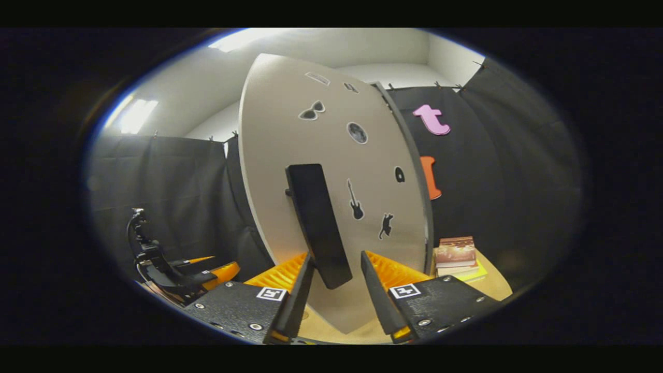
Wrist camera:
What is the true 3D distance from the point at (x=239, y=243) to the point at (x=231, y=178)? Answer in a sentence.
I get 575 mm.
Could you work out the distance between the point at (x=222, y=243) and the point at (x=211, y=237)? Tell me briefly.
Just about 128 mm.
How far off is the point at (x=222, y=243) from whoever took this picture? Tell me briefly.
About 1050 mm from the camera.
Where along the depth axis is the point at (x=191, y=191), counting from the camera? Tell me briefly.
Somewhere near 1082 mm.
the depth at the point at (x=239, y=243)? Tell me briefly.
Close to 1039 mm.
